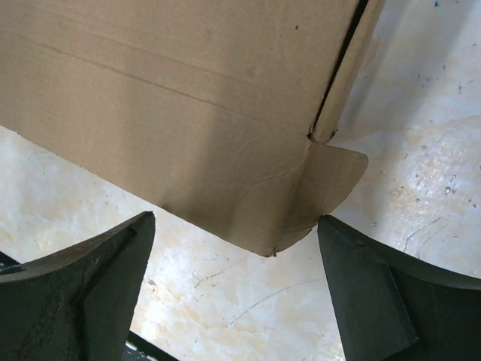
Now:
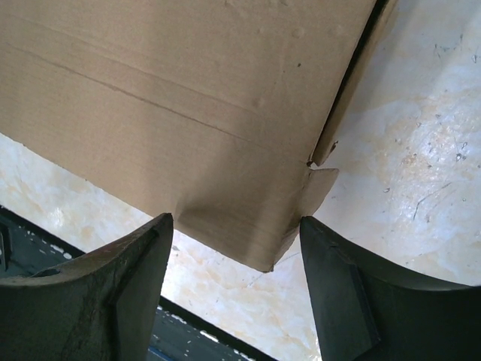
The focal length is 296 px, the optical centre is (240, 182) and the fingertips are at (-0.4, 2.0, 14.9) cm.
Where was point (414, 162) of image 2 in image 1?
[401, 195]
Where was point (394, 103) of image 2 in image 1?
[377, 133]
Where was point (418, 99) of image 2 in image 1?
[402, 129]
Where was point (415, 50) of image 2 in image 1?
[397, 79]
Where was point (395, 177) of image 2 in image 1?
[382, 210]
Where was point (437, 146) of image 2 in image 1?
[424, 178]
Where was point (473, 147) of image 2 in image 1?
[462, 180]
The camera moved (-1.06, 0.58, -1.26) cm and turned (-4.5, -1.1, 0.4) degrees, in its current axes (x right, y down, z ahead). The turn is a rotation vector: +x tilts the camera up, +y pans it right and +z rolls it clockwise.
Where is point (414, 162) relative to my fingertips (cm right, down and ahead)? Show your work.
Match in image 1: (401, 195)
Lens distortion: small
Corrected for the turn = (401, 195) rotated by (4.5, 1.1, -0.4) degrees = (408, 171)
Disparity in y = 171 - 162 = 9 px, too small to triangulate
Depth ≈ 17.7 cm
Right of the camera ≈ 10.6 cm
Down from the camera ≈ -1.3 cm
Offset = (right, down, depth) - fingertips = (10.6, -1.3, 17.7) - (-0.4, 2.0, 14.9) = (11.0, -3.3, 2.8) cm
Between the fingers? no
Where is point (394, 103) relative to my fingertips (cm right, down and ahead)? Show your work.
Match in image 1: (377, 133)
Lens distortion: small
Corrected for the turn = (377, 133) rotated by (4.5, 1.1, -0.4) degrees = (386, 107)
Disparity in x = 386 - 394 = -8 px, too small to triangulate
Depth ≈ 17.2 cm
Right of the camera ≈ 9.1 cm
Down from the camera ≈ -4.7 cm
Offset = (right, down, depth) - fingertips = (9.1, -4.7, 17.2) - (-0.4, 2.0, 14.9) = (9.5, -6.7, 2.3) cm
Between the fingers? no
